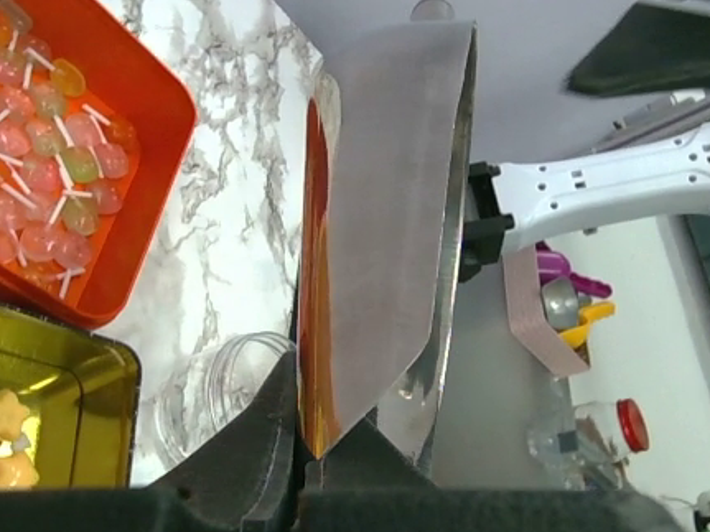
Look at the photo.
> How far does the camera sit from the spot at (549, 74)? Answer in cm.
Approx. 78.4 cm
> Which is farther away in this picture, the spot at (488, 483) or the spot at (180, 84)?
The spot at (488, 483)
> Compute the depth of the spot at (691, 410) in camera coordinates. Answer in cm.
Approx. 233.3 cm
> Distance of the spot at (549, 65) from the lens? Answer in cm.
Approx. 77.4 cm
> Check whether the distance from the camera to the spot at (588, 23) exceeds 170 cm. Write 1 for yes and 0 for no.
0
